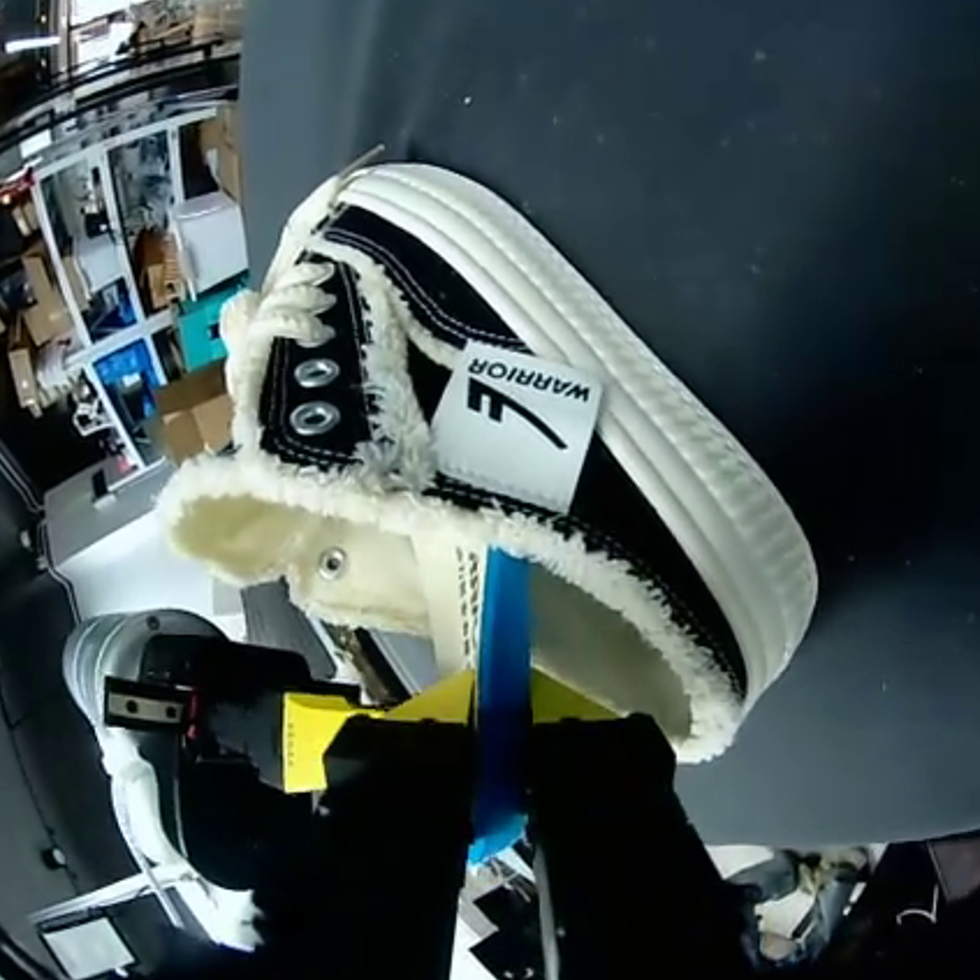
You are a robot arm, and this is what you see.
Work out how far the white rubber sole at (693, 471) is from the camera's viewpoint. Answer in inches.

about 4.0 in

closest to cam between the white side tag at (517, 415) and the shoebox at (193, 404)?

the white side tag

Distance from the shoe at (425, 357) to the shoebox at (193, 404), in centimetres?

about 194.6 cm

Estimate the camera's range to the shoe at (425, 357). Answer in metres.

about 0.120 m

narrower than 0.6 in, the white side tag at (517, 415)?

nope

